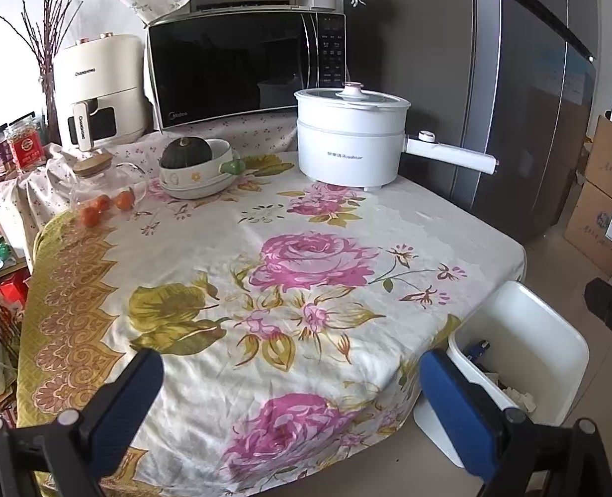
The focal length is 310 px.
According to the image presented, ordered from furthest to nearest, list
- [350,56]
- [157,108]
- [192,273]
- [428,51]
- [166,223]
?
1. [350,56]
2. [428,51]
3. [157,108]
4. [166,223]
5. [192,273]

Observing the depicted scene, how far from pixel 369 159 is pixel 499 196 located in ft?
1.342

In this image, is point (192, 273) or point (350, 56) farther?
point (350, 56)

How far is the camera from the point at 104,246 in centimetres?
43.9

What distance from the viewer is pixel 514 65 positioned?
0.453 metres

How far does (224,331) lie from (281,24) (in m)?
0.623

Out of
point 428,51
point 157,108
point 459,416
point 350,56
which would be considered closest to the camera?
point 459,416

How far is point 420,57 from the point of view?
0.624 metres

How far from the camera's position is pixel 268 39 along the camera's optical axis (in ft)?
1.801

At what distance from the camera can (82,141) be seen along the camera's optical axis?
1.681 ft

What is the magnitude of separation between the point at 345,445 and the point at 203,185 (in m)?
0.486

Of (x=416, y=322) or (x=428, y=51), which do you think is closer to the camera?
(x=416, y=322)

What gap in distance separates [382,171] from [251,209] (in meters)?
0.260

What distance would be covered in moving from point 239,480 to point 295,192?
0.487 meters

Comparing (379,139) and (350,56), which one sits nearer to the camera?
(379,139)

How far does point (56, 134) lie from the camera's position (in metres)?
0.579

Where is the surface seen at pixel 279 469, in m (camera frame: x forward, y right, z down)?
(0.292, -0.028, 0.262)

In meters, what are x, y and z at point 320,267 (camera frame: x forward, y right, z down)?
(0.400, 0.019, 0.025)

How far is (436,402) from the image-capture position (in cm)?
9.1

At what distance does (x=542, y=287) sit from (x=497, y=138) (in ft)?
1.832

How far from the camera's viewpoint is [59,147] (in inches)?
22.27

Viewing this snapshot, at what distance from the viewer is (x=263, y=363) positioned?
0.945ft

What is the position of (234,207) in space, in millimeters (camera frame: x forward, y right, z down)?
(531, -126, -74)
